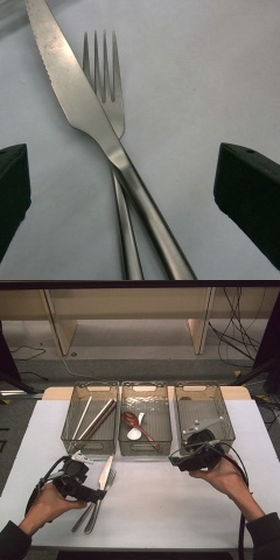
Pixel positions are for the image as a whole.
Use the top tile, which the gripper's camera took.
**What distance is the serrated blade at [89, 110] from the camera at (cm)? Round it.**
14 centimetres or so.

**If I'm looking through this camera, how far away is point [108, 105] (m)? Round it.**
Maybe 0.15 metres.

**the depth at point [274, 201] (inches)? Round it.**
Depth: 3 inches.

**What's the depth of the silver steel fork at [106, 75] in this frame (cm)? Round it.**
16 centimetres.

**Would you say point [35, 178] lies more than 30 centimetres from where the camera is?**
Nope.

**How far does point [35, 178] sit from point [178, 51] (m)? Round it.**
That's roughly 0.12 metres.

